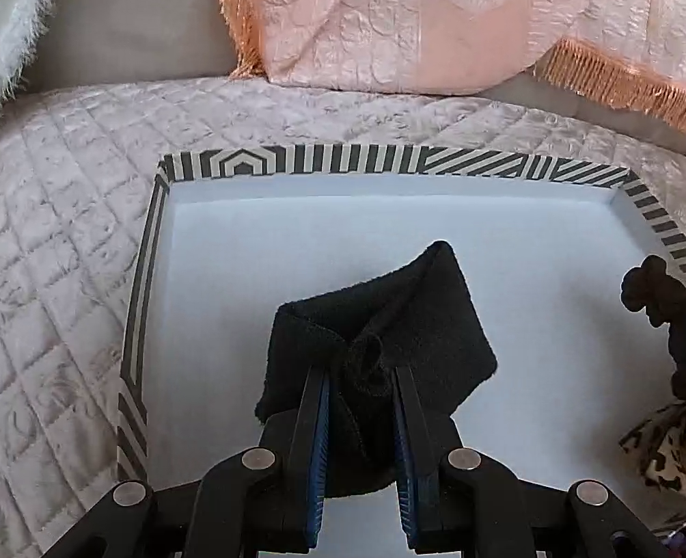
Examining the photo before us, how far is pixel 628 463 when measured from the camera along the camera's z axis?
15.6cm

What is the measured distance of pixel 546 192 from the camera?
0.27 m

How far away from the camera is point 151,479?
5.33 inches

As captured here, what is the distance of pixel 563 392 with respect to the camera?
17.8 cm

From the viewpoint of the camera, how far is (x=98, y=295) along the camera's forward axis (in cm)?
19.0

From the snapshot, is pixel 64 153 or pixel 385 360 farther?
pixel 64 153

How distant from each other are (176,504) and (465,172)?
233mm

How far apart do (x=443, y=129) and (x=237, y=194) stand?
0.602 feet

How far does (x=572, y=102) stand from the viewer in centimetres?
36.6

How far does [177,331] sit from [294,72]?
10.35 inches

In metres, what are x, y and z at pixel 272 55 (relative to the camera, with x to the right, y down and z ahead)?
(-0.063, -0.196, 0.330)

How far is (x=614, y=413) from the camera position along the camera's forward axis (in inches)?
6.83

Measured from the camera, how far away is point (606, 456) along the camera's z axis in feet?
0.52

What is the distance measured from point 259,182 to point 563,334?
18.4 cm

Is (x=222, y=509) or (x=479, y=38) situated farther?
(x=479, y=38)

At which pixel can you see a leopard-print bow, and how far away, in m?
(684, 449), 0.122 m

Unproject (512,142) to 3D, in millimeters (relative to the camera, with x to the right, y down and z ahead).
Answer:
(142, -116, 323)

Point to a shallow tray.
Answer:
(390,160)

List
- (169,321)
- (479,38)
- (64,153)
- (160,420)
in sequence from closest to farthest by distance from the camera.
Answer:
(160,420), (169,321), (64,153), (479,38)
